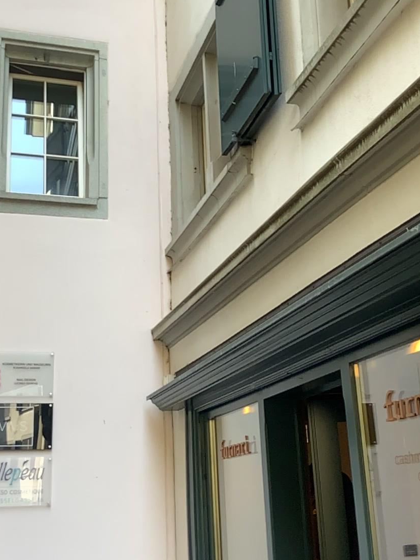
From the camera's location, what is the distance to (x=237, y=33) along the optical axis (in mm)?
4254

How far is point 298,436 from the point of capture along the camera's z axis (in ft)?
13.8

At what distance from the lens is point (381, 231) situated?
114 inches

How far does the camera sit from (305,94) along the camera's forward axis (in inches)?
142

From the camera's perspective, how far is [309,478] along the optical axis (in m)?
4.17

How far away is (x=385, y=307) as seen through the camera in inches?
111

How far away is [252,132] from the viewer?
4.14 meters

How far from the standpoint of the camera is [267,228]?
12.1ft

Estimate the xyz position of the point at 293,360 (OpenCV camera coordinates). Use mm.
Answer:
(368, 353, 3572)

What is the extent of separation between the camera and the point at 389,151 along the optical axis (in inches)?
109
